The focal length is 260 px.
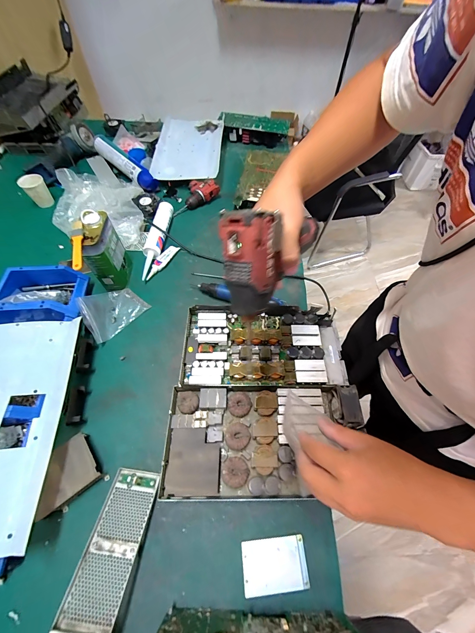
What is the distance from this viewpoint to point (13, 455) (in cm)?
47.4

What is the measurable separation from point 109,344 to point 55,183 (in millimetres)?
693

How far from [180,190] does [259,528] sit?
39.74 inches

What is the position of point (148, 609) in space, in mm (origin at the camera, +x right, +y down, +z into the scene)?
(-141, 470, 418)

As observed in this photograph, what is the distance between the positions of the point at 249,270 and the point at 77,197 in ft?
2.708

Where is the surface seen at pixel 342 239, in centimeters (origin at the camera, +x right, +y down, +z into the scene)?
(77.9, -57.3, 185.3)

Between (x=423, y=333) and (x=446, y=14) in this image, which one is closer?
(x=446, y=14)

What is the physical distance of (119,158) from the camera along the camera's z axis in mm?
967

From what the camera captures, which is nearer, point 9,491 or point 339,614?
point 339,614

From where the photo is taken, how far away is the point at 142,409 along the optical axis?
575 millimetres

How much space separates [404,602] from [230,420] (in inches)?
43.80

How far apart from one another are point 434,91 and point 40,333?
765 millimetres

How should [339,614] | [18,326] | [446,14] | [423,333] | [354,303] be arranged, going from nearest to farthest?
1. [446,14]
2. [423,333]
3. [339,614]
4. [18,326]
5. [354,303]

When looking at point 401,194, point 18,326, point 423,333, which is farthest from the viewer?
point 401,194

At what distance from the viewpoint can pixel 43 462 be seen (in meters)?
0.475

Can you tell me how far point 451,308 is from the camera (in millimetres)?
274

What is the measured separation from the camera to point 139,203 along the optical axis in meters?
0.875

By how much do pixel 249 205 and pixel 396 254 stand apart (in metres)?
1.411

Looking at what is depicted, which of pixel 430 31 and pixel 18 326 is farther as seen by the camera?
pixel 18 326

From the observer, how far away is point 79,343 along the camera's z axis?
617 mm

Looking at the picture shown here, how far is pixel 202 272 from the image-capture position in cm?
78.4

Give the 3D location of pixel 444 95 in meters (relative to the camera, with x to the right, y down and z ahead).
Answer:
(0.205, -0.219, 0.244)

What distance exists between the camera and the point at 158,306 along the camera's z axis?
717 mm
